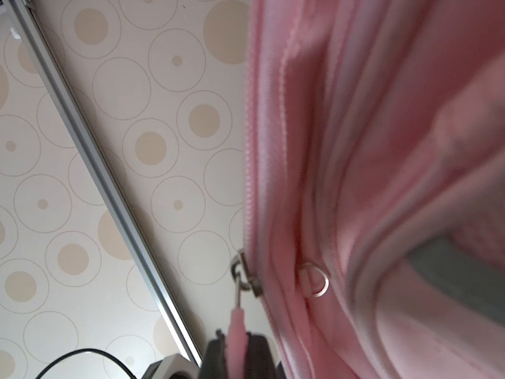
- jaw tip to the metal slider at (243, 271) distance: 2.8 cm
